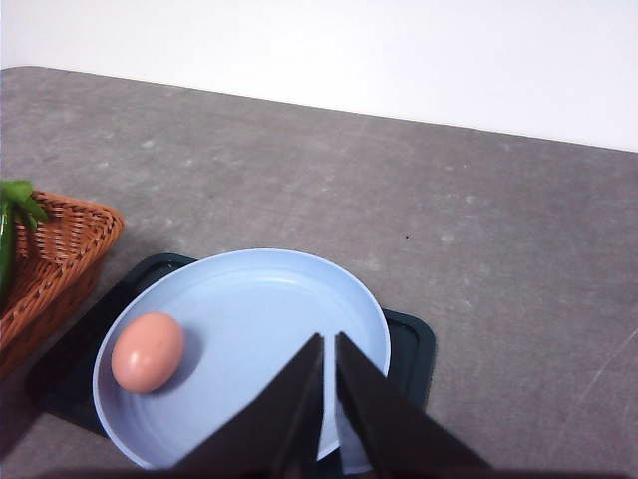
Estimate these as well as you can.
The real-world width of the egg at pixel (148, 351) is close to 4 centimeters.
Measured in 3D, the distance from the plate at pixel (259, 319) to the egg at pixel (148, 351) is 9 centimeters.
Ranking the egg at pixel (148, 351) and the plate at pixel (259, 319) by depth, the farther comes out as the plate.
